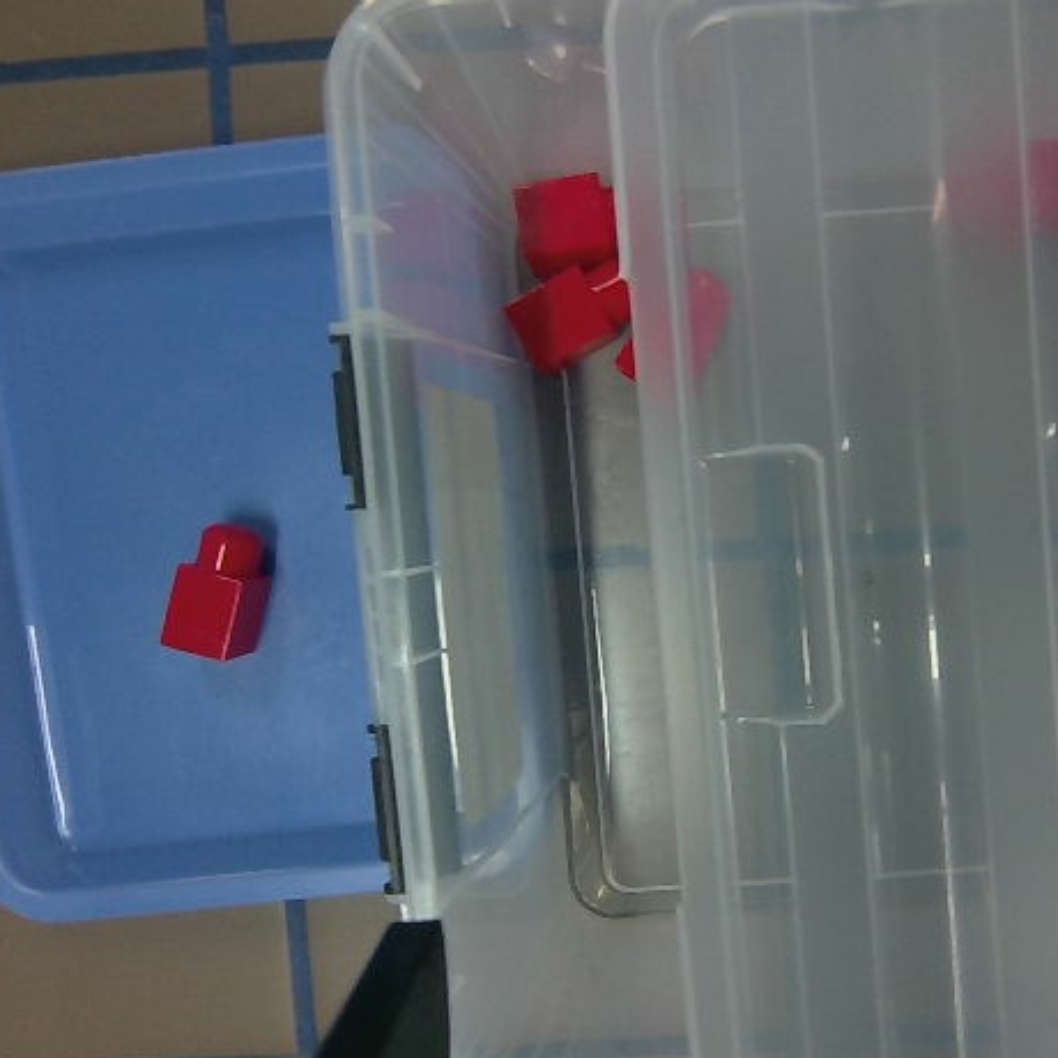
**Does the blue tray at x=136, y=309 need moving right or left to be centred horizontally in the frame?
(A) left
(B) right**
(B)

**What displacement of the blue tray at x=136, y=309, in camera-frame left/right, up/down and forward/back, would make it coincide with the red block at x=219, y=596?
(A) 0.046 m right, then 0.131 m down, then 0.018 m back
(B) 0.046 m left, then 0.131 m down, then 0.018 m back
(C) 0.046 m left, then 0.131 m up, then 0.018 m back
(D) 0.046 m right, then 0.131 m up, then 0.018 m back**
(A)

